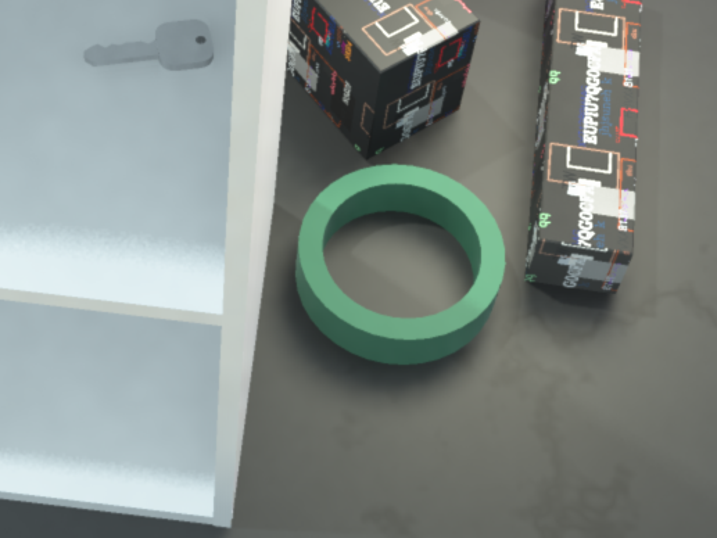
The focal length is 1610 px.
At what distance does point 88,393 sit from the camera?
72.9 cm

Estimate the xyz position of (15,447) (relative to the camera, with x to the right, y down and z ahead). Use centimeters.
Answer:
(-15.2, 7.9, 71.1)

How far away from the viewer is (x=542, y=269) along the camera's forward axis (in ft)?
2.565

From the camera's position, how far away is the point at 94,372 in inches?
28.92

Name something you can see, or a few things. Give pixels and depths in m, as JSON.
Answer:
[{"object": "box", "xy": [373, 25], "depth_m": 0.775}, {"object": "key", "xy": [165, 47], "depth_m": 0.609}]

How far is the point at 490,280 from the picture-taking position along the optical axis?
2.500 ft

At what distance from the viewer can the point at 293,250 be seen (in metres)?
0.789

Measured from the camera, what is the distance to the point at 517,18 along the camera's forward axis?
882 mm

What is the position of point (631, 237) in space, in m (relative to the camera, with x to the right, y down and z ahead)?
(0.128, -0.015, 0.766)

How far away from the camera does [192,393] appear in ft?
2.407

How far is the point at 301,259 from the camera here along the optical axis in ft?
2.488
